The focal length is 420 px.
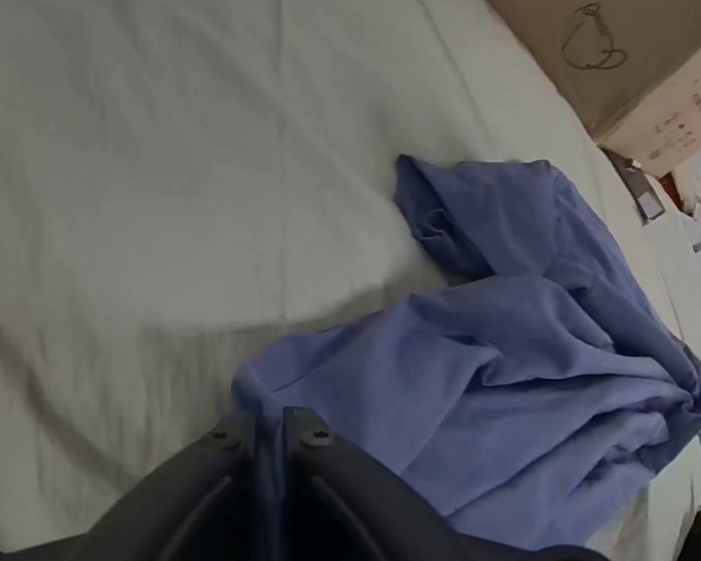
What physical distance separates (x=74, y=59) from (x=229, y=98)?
0.099 metres

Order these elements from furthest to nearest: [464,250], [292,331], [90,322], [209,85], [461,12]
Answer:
[461,12] → [464,250] → [209,85] → [292,331] → [90,322]

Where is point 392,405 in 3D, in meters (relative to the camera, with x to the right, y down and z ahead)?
(0.020, 0.056, 0.184)

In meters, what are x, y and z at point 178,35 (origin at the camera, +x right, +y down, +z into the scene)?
(-0.110, -0.164, 0.229)

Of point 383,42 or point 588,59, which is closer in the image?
point 383,42

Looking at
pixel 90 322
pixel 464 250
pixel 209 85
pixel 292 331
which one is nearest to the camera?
pixel 90 322

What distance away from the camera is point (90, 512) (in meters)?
0.116

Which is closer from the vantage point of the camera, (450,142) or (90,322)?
(90,322)

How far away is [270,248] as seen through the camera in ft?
0.660

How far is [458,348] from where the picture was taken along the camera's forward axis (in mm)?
218

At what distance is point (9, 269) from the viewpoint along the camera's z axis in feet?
0.423

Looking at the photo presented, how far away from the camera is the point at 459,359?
0.213 meters

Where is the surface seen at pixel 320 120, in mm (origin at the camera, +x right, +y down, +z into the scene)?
(-17, -105, 261)

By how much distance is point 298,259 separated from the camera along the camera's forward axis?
8.18 inches

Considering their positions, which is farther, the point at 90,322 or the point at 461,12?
the point at 461,12

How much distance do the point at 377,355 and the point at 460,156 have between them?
0.698 ft

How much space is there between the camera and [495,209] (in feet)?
0.961

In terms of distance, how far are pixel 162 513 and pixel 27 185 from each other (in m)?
0.162

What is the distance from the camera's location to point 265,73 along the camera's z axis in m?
0.255

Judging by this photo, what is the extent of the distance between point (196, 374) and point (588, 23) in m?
0.852

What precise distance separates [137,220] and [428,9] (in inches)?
20.55

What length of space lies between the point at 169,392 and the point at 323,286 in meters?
0.092

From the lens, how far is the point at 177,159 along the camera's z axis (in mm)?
192
